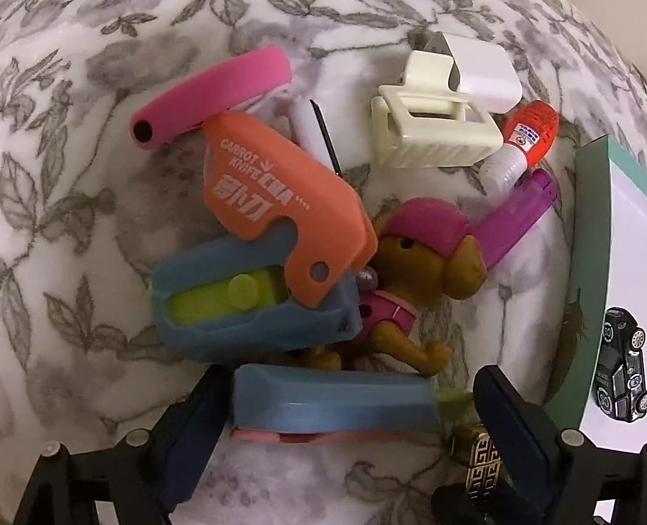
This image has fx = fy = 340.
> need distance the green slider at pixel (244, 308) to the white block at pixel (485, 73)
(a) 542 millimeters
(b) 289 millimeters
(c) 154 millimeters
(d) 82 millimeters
c
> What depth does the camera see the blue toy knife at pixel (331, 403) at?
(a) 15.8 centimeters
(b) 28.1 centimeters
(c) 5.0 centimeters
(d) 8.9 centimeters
d
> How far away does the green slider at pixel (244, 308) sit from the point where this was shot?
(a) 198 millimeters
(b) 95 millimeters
b
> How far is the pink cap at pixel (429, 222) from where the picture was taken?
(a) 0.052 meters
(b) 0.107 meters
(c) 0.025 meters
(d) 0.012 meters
b
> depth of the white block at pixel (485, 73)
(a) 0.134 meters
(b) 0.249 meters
a
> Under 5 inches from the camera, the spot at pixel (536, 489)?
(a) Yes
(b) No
a
